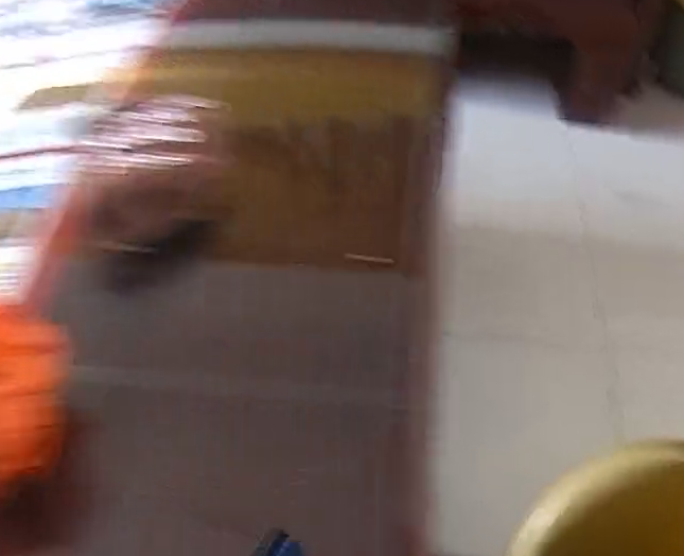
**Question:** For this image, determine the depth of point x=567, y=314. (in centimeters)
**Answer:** 87.9 cm

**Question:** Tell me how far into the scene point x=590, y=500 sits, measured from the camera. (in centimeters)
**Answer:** 45.3 cm

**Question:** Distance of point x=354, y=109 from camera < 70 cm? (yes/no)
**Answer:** yes

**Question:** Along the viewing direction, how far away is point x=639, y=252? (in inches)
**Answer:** 38.0 in

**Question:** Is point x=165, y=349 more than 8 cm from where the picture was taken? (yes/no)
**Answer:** yes

